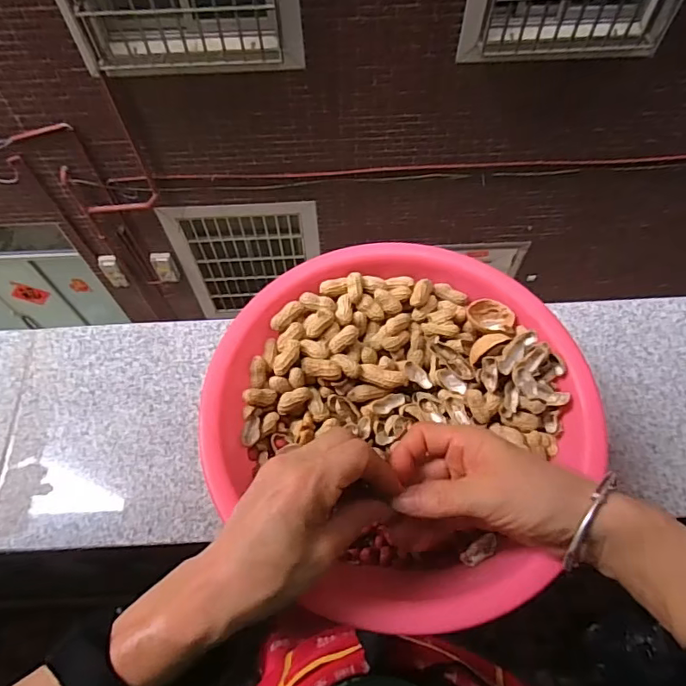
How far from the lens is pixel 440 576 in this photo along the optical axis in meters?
0.334

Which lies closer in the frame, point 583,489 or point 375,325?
point 583,489

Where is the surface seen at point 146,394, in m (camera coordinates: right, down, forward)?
(-0.172, 0.045, 0.442)

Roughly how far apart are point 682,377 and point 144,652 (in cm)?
45.6

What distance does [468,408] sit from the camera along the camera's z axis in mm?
372

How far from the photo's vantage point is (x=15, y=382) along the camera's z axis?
45.1 centimetres

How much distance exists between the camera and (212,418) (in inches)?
13.55

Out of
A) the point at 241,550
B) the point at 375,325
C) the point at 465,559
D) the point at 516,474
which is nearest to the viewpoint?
the point at 241,550

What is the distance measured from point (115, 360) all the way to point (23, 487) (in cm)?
12.3

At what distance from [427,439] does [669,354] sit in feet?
0.926

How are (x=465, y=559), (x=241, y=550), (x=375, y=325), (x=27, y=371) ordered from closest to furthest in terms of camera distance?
(x=241, y=550) < (x=465, y=559) < (x=375, y=325) < (x=27, y=371)

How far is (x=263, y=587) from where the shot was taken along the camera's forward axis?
0.248 metres

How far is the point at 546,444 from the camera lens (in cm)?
35.7

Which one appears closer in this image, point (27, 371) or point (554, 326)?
point (554, 326)

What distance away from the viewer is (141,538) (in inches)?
15.32

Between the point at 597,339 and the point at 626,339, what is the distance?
0.086 feet

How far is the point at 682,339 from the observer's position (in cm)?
46.2

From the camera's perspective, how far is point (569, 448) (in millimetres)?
346

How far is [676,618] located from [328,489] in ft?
0.627

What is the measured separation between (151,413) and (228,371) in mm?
116

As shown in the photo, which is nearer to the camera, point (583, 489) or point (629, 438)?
point (583, 489)

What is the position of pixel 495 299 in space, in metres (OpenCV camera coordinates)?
(0.119, -0.034, 0.395)

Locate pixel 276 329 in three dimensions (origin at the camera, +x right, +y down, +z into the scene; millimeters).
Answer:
(-52, -10, 391)
